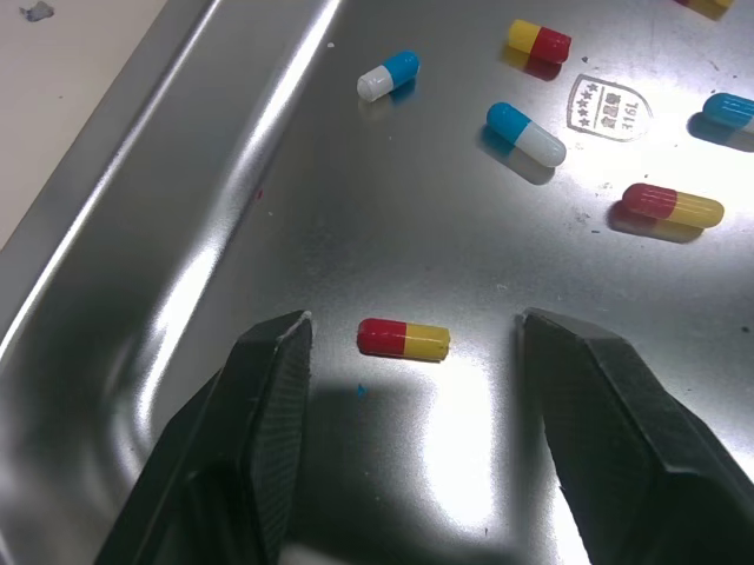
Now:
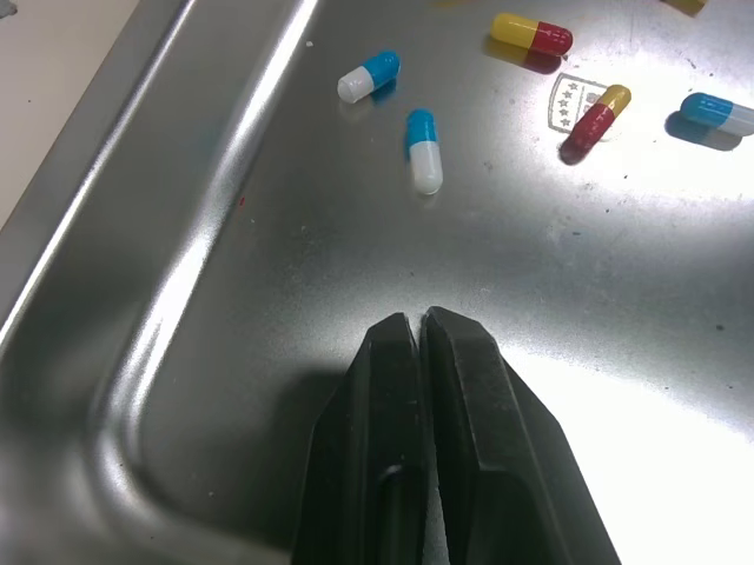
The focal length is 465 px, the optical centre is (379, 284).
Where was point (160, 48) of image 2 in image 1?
[186, 44]
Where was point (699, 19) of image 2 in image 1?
[722, 22]
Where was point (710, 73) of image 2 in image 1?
[734, 75]
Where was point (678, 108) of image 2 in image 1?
[700, 109]
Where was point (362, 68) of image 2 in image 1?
[382, 67]
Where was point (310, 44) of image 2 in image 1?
[331, 45]
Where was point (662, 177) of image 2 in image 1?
[684, 177]
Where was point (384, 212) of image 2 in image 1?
[401, 207]
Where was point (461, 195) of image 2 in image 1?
[478, 192]
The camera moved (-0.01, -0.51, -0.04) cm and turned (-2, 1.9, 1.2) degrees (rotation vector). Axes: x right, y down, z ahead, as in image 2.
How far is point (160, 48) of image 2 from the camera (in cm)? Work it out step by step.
Match in image 1: (186, 44)
Lens distortion: small
Corrected for the turn = (186, 44) rotated by (2, -1.9, -1.2) degrees = (158, 24)
Disparity in y = 24 - 48 = -24 px
Pixels from centre = 24 - 284 = -260 px
Depth = (focal length * move down - pixels from centre * move ahead) / disparity = (465 * (-0.51) - (-260) * (-0.04)) / (-24) = (-237.15 - 10.4) / (-24) = -247.55 / (-24) = 10.3 cm
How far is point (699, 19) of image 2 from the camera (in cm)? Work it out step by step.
Match in image 1: (722, 22)
Lens distortion: small
Corrected for the turn = (722, 22) rotated by (2, -1.9, -1.2) degrees = (700, 0)
Disparity in y = 0 - 19 = -19 px
Pixels from centre = 0 - 284 = -284 px
Depth = (focal length * move down - pixels from centre * move ahead) / disparity = (465 * (-0.51) - (-284) * (-0.04)) / (-19) = (-237.15 - 11.36) / (-19) = -248.51 / (-19) = 13.1 cm
